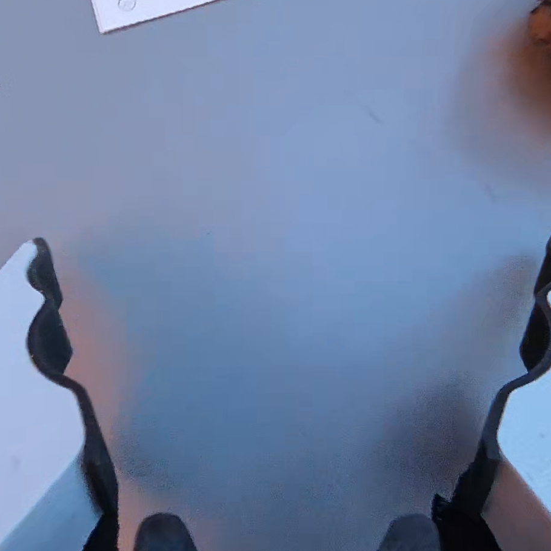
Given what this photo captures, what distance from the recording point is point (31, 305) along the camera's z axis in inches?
3.95

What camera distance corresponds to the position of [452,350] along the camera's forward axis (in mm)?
141

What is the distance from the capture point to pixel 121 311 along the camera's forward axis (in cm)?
15.3

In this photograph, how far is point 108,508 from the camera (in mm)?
79

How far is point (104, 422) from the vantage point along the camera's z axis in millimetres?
145

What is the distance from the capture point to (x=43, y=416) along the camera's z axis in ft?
0.254

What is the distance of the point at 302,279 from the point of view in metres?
0.150

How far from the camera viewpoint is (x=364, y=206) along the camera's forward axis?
0.505ft
